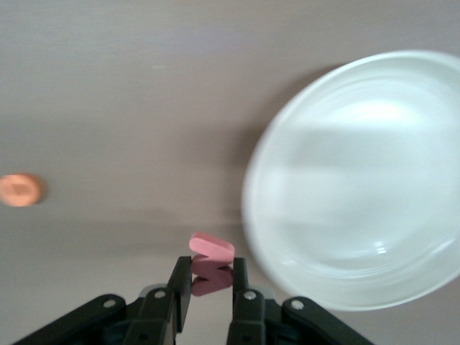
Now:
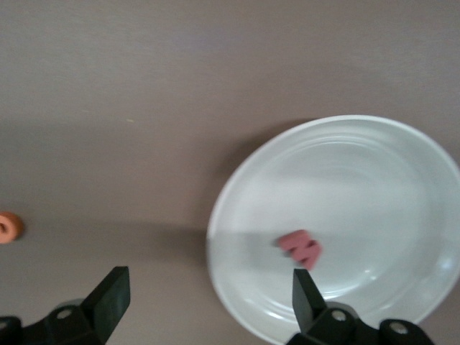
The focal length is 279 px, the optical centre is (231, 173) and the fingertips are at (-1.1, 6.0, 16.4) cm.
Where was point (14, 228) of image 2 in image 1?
[36, 191]
